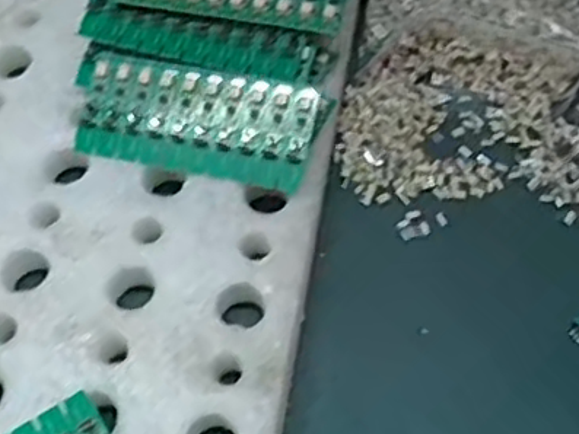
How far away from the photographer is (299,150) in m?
0.460

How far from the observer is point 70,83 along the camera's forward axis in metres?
0.510

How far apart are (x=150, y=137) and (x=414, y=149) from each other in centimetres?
16.3

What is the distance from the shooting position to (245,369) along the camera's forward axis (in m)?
0.416

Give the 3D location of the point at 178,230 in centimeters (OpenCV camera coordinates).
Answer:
(-6.3, 0.7, 45.9)

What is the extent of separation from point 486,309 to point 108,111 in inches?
9.74

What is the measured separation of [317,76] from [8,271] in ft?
0.693

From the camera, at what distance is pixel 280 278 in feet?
1.432

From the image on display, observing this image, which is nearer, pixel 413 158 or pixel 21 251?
pixel 21 251

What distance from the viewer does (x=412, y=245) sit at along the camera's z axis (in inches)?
19.07

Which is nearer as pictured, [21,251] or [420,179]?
[21,251]

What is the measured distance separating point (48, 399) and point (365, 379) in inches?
6.58

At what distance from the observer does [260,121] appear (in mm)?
469

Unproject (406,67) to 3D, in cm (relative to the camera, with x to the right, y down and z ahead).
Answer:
(7.7, -10.0, 54.0)

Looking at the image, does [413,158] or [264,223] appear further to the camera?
[413,158]

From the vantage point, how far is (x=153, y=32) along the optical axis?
48.8cm

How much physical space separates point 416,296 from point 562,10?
21.6 centimetres

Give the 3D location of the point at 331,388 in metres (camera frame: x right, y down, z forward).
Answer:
(0.022, 0.092, 0.451)

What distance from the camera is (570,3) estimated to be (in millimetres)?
538

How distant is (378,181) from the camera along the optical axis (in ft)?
1.637

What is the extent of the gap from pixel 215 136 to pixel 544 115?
20.9cm
